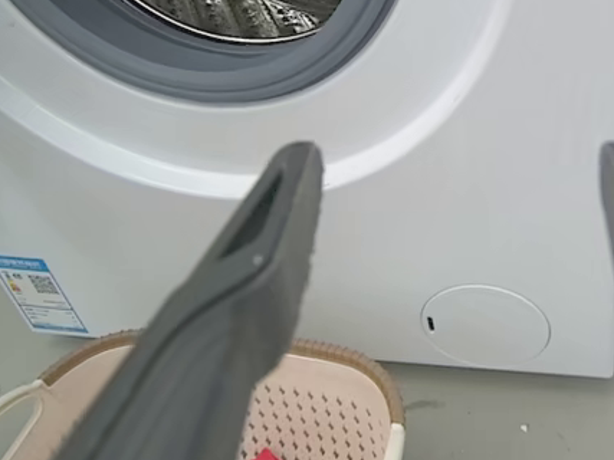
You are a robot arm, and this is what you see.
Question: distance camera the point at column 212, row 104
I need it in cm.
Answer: 57.6

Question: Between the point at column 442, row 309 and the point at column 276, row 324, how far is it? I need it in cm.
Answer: 55.0

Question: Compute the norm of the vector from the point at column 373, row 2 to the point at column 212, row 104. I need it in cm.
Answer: 16.8

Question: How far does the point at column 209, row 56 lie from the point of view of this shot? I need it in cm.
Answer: 58.0

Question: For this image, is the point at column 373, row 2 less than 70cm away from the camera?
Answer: yes

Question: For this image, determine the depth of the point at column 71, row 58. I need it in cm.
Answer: 59.3

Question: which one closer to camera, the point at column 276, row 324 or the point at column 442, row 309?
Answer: point at column 276, row 324

